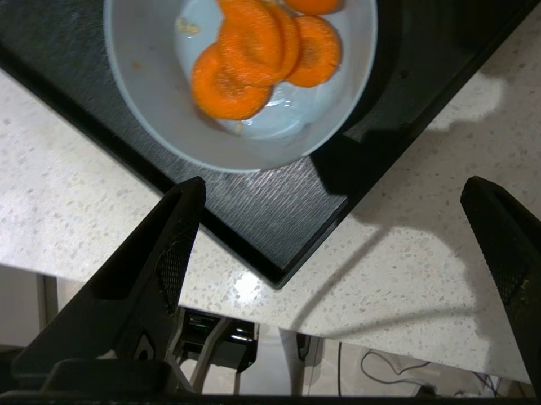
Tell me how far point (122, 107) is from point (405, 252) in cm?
19.9

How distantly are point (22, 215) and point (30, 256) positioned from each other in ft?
0.10

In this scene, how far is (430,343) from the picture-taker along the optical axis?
0.756 feet

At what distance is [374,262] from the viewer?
22.5 centimetres

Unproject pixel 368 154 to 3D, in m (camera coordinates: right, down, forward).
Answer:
(0.058, -0.028, 0.208)

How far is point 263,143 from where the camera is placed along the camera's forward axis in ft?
0.67

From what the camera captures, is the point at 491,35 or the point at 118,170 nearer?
the point at 491,35

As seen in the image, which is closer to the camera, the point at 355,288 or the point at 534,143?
the point at 534,143

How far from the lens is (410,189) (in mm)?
209

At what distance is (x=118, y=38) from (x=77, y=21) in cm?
7.4

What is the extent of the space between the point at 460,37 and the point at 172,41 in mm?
156

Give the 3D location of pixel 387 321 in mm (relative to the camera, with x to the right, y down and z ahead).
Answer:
(78, 79, 234)

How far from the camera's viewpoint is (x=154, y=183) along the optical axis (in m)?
0.23

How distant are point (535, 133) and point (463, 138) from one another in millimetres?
38

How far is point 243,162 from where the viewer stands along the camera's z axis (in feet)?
0.60

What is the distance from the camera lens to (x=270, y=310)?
0.25 metres

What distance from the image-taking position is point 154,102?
0.19 meters

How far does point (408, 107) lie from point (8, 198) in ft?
0.91

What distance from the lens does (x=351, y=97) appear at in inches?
6.31

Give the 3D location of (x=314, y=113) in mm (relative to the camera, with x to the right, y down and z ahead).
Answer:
(25, -50, 202)
